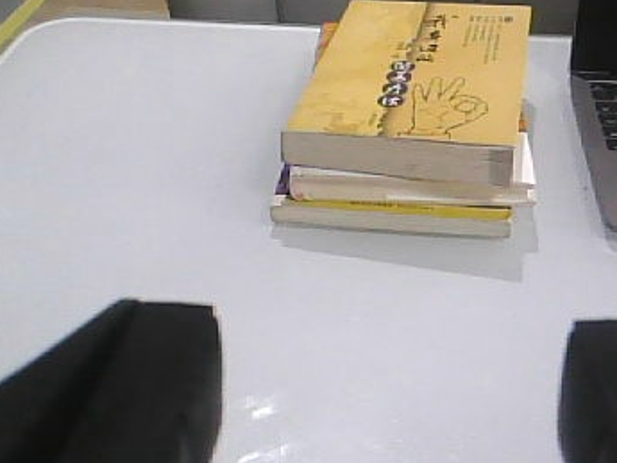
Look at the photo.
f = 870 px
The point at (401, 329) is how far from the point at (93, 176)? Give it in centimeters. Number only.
25.6
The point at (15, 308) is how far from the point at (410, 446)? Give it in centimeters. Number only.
23.9
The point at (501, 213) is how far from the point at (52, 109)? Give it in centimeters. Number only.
36.2
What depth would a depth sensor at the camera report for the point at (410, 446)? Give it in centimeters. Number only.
42.8
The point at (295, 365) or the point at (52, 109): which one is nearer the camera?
point at (295, 365)
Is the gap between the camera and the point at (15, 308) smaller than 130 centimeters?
Yes
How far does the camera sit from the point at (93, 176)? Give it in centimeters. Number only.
62.2
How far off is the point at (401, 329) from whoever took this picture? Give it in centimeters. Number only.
49.0
